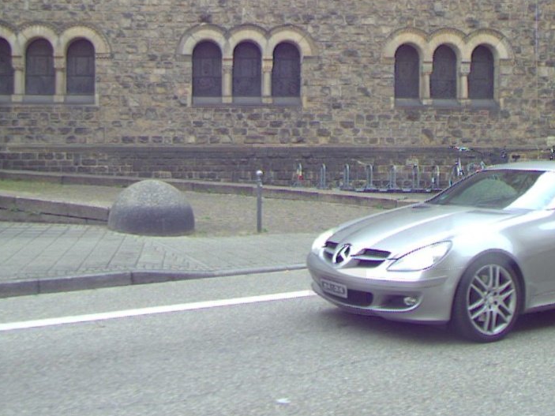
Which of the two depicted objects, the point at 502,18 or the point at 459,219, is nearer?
the point at 459,219

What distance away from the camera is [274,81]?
20.4 m

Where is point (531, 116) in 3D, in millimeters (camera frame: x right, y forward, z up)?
(6802, 20794, 2366)

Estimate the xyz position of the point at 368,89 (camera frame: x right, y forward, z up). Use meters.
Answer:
(2.37, 20.24, 2.98)

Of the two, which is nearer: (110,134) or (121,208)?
(121,208)

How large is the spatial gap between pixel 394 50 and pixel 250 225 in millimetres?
10614

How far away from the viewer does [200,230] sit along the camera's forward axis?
11.0m

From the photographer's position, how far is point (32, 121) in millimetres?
19368

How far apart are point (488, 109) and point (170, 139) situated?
8464mm

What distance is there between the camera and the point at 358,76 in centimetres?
2020

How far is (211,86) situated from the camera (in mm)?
20120

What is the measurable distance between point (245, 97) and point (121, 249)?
11.4 metres

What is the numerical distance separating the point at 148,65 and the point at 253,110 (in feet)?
9.66

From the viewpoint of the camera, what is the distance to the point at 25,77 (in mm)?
19707

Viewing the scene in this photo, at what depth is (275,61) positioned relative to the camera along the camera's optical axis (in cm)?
2034

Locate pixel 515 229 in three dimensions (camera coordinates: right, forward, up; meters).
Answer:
(1.83, 6.09, -0.15)

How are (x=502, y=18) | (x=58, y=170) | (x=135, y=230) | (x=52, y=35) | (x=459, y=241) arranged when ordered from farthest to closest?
(x=502, y=18)
(x=52, y=35)
(x=58, y=170)
(x=135, y=230)
(x=459, y=241)

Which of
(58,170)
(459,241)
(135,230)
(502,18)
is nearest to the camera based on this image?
(459,241)

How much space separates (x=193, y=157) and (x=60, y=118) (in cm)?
350

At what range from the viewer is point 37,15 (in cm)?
1913

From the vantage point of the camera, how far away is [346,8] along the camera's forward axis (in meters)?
20.0

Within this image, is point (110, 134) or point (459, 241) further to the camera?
point (110, 134)

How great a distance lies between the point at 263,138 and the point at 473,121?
5630 mm
